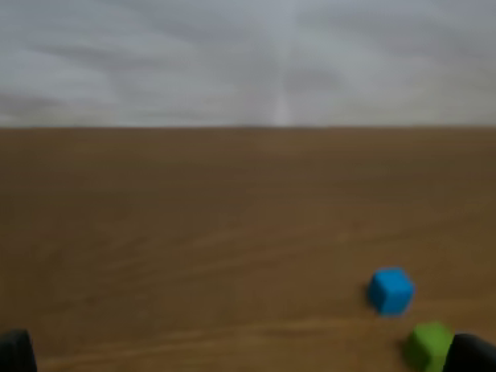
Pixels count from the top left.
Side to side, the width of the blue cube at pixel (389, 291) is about 36 mm.
